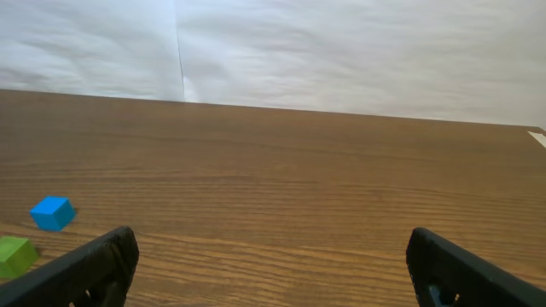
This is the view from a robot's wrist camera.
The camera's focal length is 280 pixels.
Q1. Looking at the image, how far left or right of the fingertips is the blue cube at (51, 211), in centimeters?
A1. It's 24.4 centimeters to the left.

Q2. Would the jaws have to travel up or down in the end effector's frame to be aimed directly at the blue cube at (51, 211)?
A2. Shift down.

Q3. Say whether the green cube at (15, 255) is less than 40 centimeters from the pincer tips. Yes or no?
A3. Yes

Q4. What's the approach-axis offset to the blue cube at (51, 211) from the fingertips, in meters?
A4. Looks like 0.160 meters.

